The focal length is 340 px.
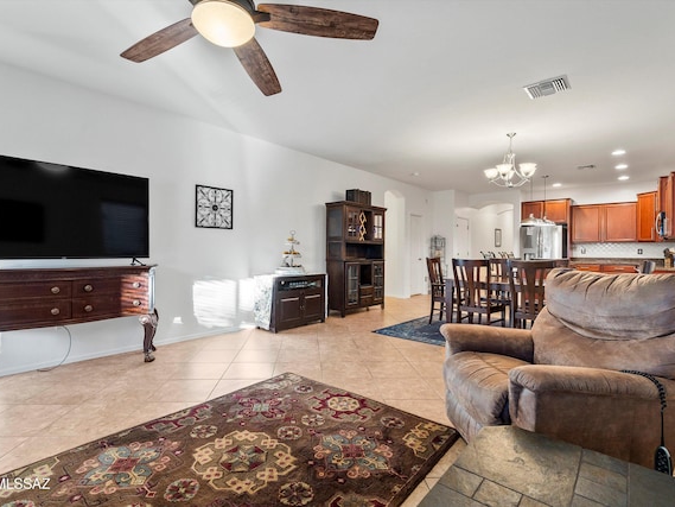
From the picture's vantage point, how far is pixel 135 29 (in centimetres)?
242

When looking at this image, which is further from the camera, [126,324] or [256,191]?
[256,191]

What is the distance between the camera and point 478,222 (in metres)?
10.7

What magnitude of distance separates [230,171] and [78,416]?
3210 mm

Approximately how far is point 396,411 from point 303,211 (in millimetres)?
3791

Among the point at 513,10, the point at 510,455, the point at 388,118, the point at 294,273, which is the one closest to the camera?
the point at 510,455

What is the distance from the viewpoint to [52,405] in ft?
7.62

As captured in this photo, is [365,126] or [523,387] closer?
[523,387]

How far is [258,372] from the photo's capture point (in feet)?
9.98

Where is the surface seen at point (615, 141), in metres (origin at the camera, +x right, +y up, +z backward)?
(3.89, 1.57, -4.97)

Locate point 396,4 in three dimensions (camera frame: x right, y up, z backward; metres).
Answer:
(0.37, 1.58, -2.19)

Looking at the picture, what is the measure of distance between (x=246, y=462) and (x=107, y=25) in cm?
298

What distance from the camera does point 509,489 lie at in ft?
3.18

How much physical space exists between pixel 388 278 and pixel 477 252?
4.03 meters

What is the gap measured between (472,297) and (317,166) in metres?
3.21

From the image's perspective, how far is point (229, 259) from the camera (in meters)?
4.53

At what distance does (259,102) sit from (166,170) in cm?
133

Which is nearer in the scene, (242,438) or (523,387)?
(523,387)

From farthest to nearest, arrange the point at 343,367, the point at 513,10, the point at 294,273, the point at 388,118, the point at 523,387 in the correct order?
the point at 294,273 → the point at 388,118 → the point at 343,367 → the point at 513,10 → the point at 523,387

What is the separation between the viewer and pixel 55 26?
2.39m

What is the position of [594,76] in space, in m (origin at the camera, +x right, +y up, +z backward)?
(2.26, 1.56, -3.11)

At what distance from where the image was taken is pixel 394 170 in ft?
21.9

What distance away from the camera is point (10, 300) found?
2.49m
